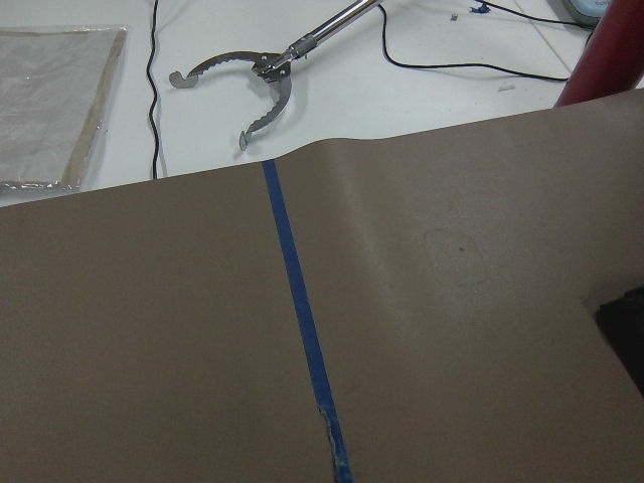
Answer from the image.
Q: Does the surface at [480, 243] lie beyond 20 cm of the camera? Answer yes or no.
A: Yes.
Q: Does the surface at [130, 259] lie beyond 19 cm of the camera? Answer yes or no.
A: Yes.
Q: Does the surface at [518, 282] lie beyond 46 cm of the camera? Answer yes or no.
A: No.
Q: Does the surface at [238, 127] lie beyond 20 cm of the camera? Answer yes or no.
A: Yes.
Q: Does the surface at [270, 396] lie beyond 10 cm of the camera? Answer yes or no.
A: Yes.
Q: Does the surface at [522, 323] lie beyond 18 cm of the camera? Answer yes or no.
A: Yes.
